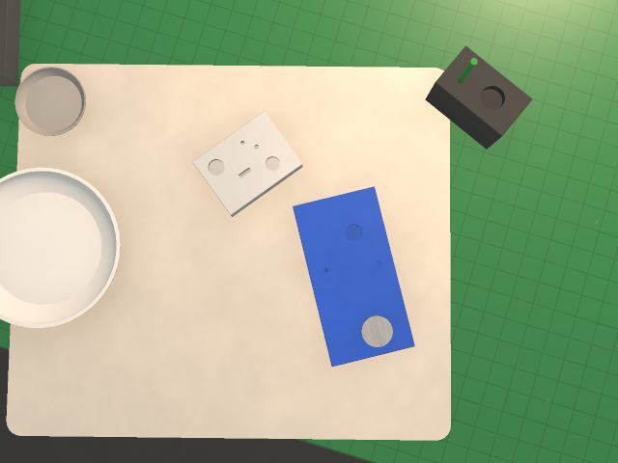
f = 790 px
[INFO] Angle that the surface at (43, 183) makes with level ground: 26 degrees
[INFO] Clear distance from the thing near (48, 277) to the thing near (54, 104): 3.4 centimetres
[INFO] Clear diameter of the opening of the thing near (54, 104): 6.9 centimetres
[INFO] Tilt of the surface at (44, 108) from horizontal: 0 degrees
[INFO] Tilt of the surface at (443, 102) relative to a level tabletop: 90 degrees
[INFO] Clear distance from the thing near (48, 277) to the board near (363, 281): 17.3 centimetres
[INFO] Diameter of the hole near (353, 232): 1.7 centimetres
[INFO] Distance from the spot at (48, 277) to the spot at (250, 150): 23.8 centimetres
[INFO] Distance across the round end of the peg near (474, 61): 0.6 centimetres
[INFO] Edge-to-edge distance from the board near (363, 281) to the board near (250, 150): 2.8 centimetres
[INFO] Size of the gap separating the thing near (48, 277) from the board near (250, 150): 9.2 centimetres
